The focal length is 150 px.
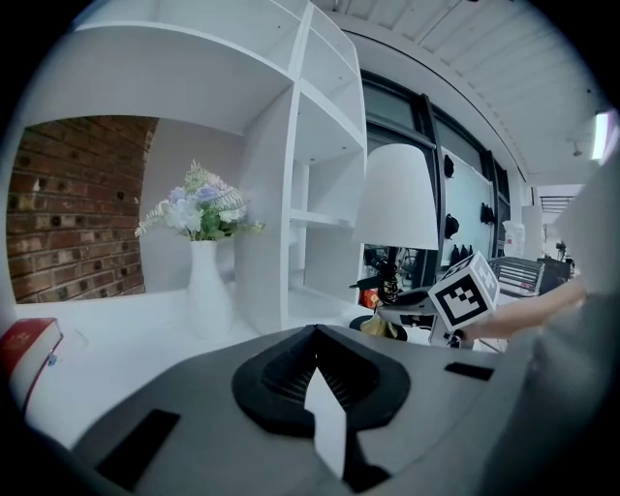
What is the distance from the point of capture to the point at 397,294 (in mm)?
251

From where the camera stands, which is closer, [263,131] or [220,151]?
[263,131]

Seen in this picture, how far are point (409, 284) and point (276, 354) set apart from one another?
160.4 centimetres

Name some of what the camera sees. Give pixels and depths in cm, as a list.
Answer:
- lamp (397, 199): 19.1 cm

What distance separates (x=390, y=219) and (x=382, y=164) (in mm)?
96

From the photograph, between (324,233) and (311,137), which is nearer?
(311,137)

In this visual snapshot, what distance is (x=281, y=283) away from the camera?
0.705 feet

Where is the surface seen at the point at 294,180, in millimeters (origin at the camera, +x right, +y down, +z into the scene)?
(-65, -253, 508)

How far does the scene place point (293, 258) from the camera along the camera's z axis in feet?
1.892

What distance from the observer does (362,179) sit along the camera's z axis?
38.2 cm

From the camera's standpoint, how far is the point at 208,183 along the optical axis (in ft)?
0.761

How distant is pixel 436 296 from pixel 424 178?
17.8cm

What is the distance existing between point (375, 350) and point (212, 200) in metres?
0.265

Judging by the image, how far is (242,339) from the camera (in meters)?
0.256

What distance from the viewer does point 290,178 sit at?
0.202 meters

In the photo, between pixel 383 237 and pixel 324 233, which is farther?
pixel 324 233

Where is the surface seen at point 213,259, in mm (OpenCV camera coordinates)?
(-187, 19, 246)

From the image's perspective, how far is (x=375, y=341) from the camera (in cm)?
7.2
